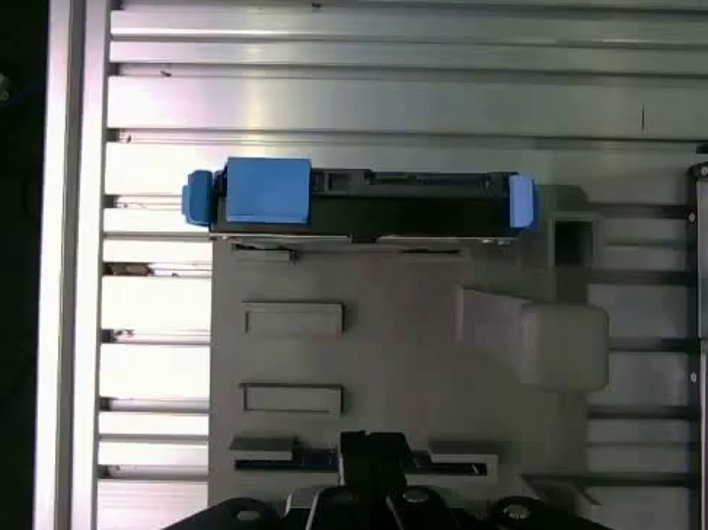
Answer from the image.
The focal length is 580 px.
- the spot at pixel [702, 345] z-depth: 34.0 cm
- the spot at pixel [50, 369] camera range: 33.4 cm
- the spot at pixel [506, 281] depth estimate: 33.7 cm
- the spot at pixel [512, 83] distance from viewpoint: 34.6 cm
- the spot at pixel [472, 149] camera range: 34.6 cm
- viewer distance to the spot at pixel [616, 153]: 34.8 cm
